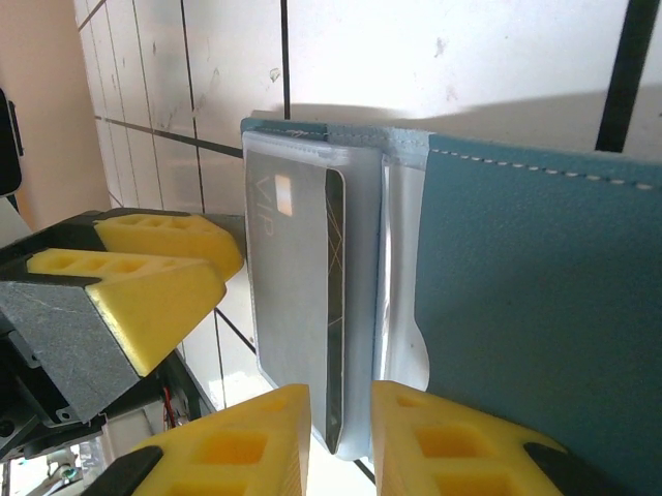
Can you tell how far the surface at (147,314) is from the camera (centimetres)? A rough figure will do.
Around 13 centimetres

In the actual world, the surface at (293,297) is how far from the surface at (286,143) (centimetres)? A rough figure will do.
Around 4 centimetres

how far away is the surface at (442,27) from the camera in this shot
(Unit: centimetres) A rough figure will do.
Around 8 centimetres

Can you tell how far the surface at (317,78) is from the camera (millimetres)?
Around 120 millimetres

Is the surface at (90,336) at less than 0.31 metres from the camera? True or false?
True

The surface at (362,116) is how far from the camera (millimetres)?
Around 107 millimetres

